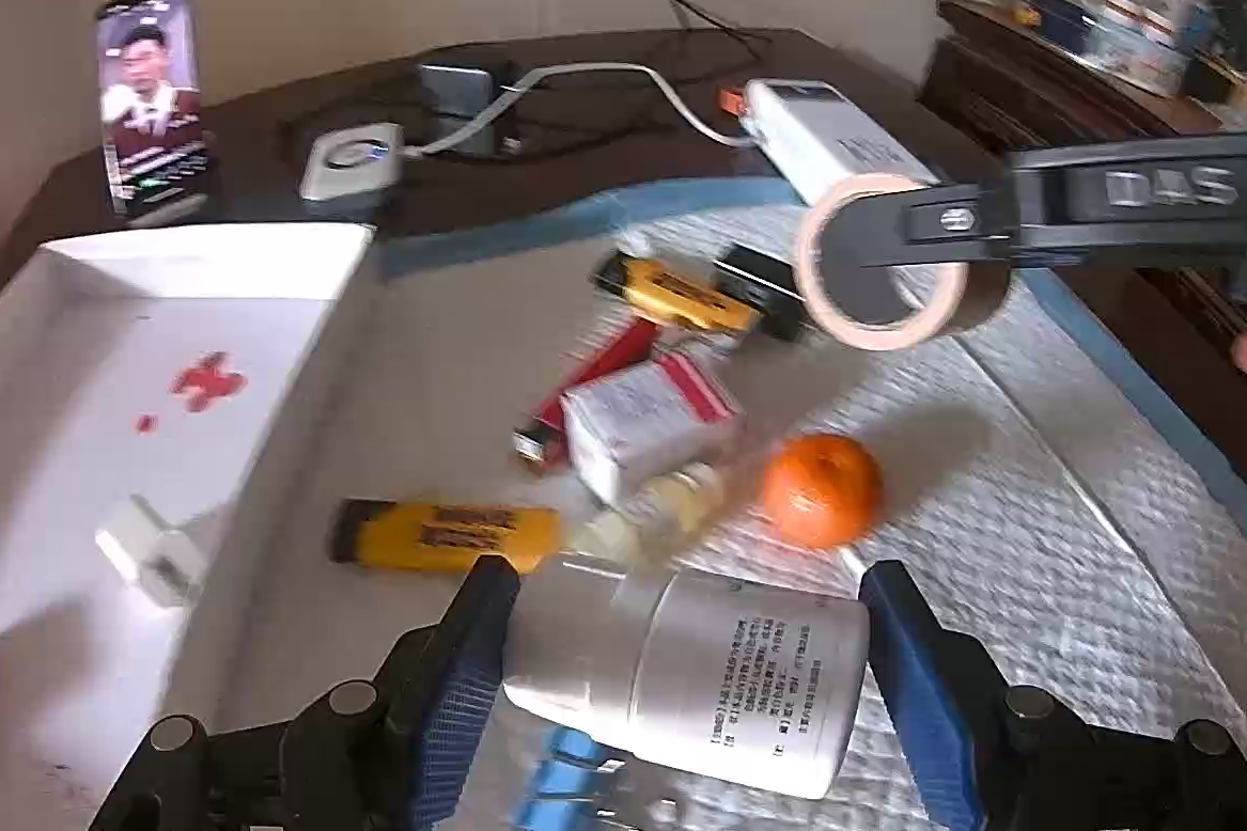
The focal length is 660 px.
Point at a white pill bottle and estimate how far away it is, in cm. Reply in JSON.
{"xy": [697, 680], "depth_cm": 9.5}
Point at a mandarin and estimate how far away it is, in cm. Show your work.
Location: (822, 490)
Opposite edges: (759, 491), (883, 491)
Span in the image = 883 - 759 = 124 px
True span ≈ 4.1 cm
Depth = focal length · true span / span in the image = 660 · 4.1 / 124 = 21.8 cm
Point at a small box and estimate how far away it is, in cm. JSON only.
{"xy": [643, 419], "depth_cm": 21.2}
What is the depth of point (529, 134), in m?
0.416
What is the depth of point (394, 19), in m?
0.525
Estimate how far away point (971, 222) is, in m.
0.132
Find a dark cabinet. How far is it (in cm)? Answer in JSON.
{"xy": [1039, 82], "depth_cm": 64.3}
